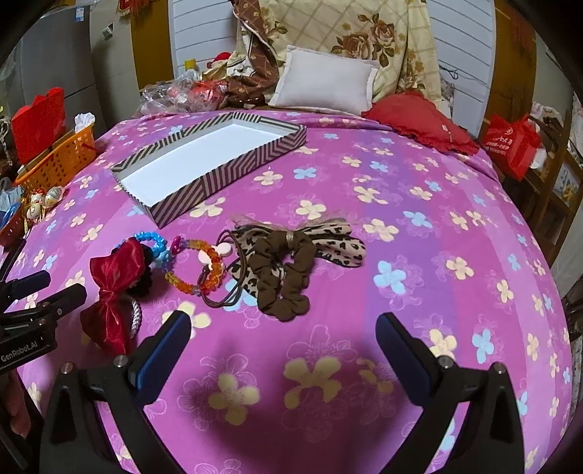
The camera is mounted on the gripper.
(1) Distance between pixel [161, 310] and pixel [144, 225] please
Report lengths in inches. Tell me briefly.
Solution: Around 5.4 in.
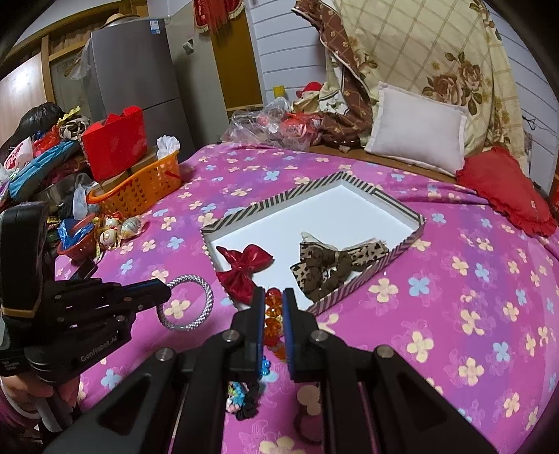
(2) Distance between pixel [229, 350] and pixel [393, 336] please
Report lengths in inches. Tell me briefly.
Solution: Around 8.7 in.
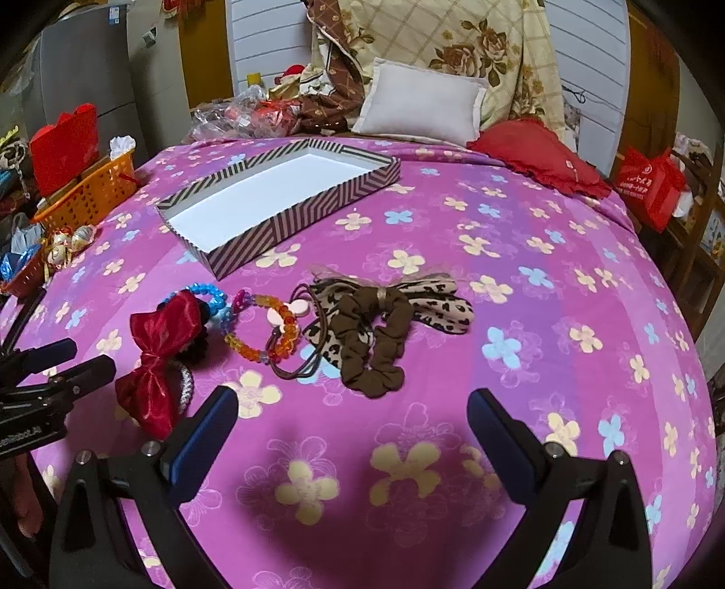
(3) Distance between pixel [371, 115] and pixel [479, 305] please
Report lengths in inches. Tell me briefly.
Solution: Around 32.0 in.
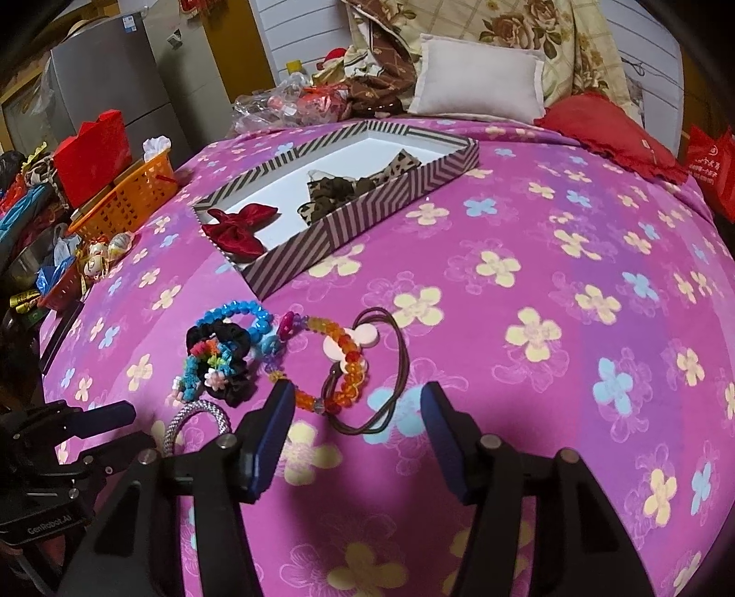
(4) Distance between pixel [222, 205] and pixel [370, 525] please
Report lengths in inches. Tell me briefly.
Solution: Around 15.9 in.
